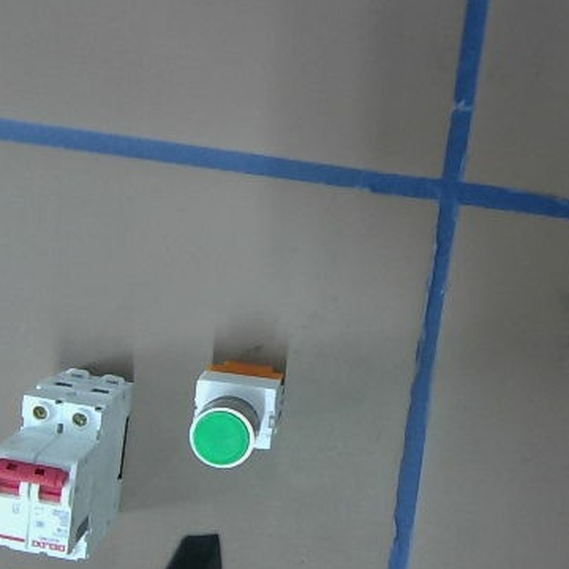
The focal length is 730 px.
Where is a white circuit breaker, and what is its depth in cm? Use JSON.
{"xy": [56, 463], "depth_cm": 30.5}
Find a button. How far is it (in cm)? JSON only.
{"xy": [234, 418], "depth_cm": 30.9}
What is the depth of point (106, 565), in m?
0.386
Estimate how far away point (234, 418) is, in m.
0.309
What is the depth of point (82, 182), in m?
0.349
